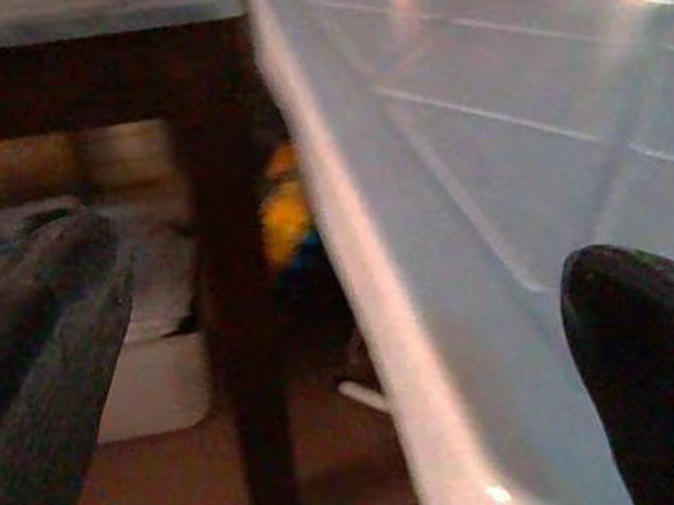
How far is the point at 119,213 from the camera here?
103.7cm

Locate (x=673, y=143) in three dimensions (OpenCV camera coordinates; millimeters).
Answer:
(118, -39, 239)

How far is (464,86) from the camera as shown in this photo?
29.1 centimetres

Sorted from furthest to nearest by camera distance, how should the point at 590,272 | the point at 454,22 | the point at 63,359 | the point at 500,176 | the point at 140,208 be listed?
the point at 140,208
the point at 454,22
the point at 500,176
the point at 590,272
the point at 63,359

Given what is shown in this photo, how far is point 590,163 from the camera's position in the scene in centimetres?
23.1

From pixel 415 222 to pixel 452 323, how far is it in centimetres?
4.7

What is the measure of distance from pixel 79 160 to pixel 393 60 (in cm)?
82.1

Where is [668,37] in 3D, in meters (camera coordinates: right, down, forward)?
(0.162, -0.105, 0.328)

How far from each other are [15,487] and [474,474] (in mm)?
95

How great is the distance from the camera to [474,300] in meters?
0.176

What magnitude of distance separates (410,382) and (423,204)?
0.223 ft

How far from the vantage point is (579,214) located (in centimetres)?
20.7

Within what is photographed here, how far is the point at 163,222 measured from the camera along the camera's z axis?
101.9 centimetres

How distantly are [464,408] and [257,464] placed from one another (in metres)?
0.716

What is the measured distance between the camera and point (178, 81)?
1.617ft

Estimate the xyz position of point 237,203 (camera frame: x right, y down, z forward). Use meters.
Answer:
(-0.088, -0.044, 0.585)

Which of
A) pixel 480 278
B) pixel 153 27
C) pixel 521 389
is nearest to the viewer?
pixel 521 389

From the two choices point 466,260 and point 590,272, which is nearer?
point 590,272

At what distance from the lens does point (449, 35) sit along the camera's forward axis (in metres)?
0.349

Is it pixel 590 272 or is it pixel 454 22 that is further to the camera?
pixel 454 22

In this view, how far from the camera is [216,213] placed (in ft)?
1.922

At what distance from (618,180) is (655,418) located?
156mm
